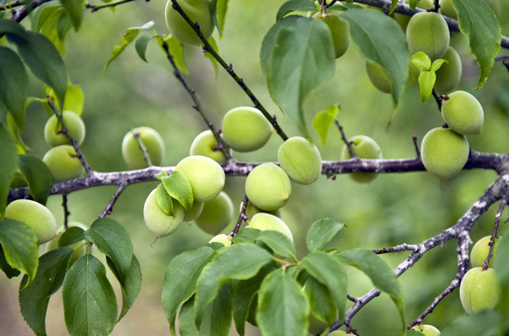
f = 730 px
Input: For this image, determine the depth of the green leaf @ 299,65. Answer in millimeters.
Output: 405
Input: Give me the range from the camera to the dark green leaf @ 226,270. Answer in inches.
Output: 15.4
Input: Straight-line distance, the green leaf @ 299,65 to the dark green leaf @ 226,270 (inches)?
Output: 4.7
